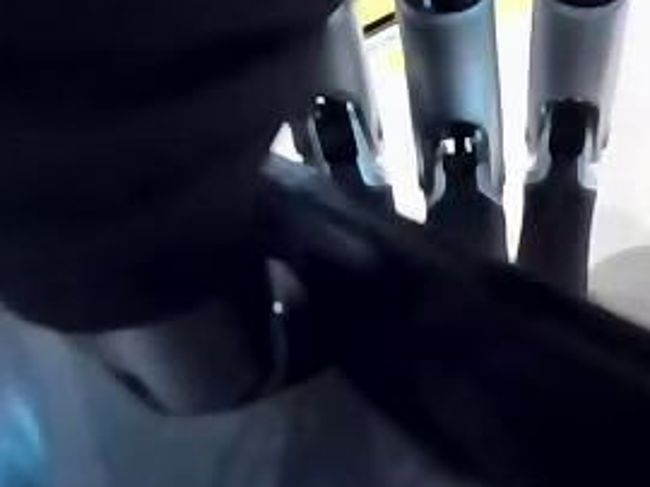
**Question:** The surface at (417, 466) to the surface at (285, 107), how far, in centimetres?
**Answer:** 4.6 centimetres

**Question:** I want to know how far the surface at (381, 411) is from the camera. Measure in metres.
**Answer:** 0.090 metres

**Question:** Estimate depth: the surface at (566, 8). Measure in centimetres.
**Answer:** 12.6 centimetres

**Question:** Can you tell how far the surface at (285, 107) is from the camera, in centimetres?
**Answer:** 7.0 centimetres

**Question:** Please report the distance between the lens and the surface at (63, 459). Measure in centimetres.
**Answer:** 15.6 centimetres

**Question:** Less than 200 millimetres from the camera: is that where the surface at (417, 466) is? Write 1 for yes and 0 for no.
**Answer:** 1

